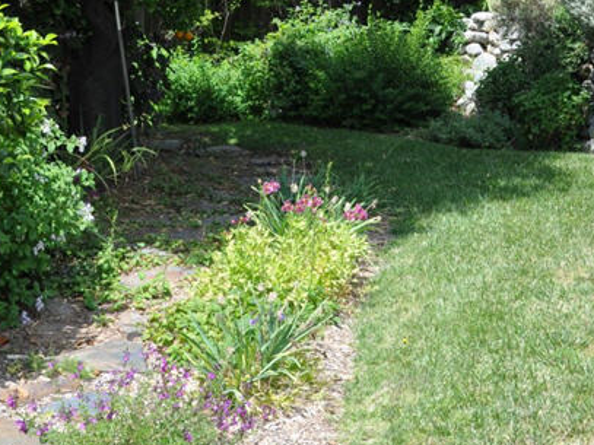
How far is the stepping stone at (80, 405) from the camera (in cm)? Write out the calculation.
Edges: (51, 408), (109, 399)
Actual span ~ 22.0 cm
Span in the image = sqrt((109 - 51)**2 + (408 - 399)**2) = 59 px
Focal length ~ 1010 px
Distance from the camera = focal length * actual span / span in the image = 1010 * 22.0 / 59 = 376.6 cm
